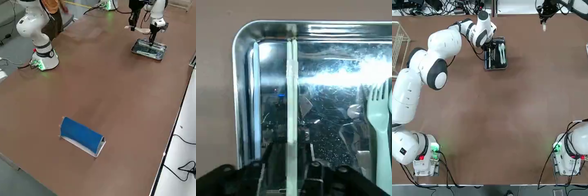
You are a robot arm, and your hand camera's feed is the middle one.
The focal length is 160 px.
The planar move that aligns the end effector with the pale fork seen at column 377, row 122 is 0.097 m right and 0.023 m up.
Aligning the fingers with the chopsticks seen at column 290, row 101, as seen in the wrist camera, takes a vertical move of 0.047 m up.
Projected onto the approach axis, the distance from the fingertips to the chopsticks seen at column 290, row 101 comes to 0.018 m.
